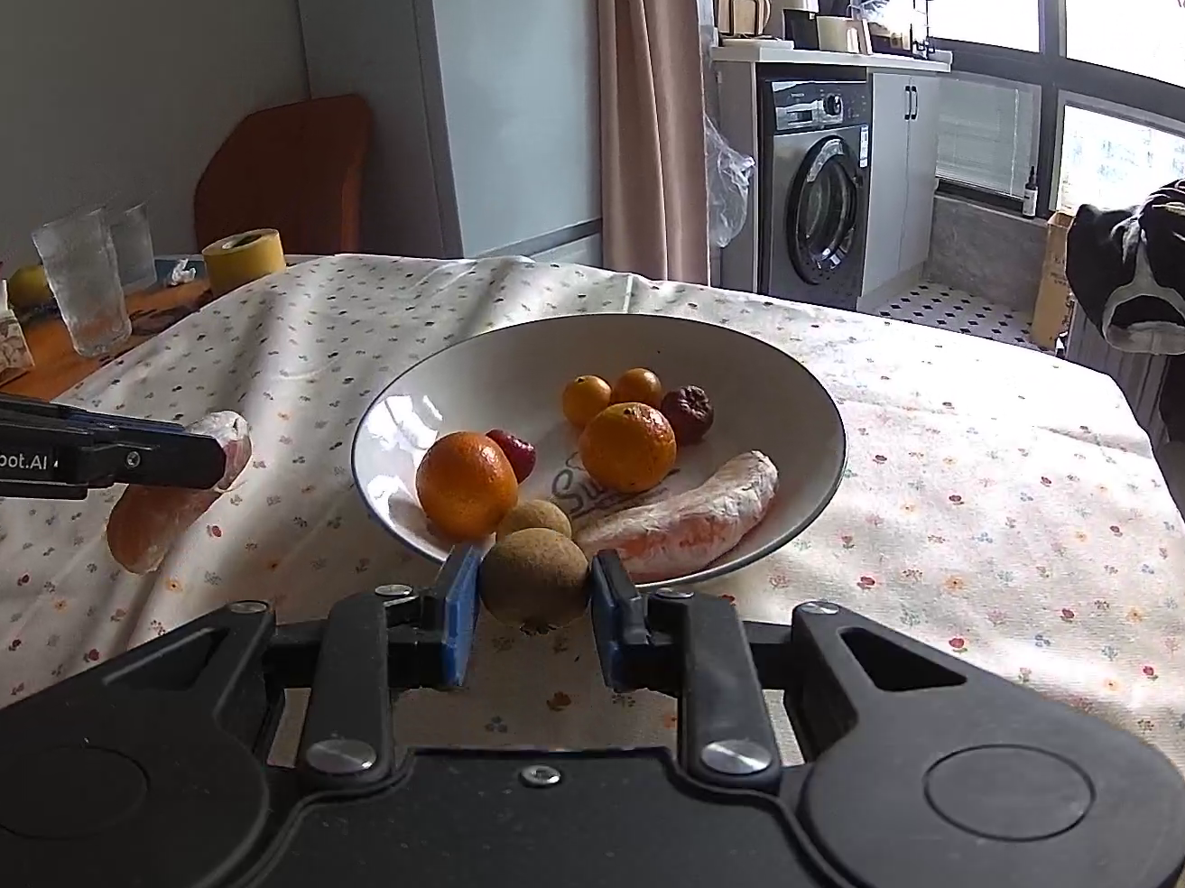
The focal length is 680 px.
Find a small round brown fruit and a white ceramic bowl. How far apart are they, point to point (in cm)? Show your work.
Small round brown fruit: pixel (688, 410), depth ≈ 30.1 cm
White ceramic bowl: pixel (502, 377), depth ≈ 34.9 cm
Difference across the image ≈ 8.8 cm
Depth difference = 34.9 - 30.1 = 4.8 cm
Total distance = √(difference across the image² + depth difference²) = √(8.8² + 4.8²) = 10.0 cm
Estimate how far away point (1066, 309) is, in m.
1.736
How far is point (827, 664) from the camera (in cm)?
7.1
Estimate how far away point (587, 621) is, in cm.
23.0
